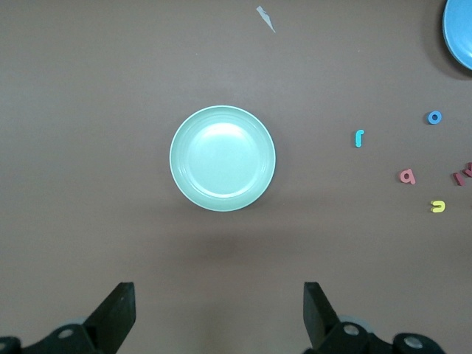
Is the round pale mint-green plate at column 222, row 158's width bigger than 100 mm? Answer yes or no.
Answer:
Yes.
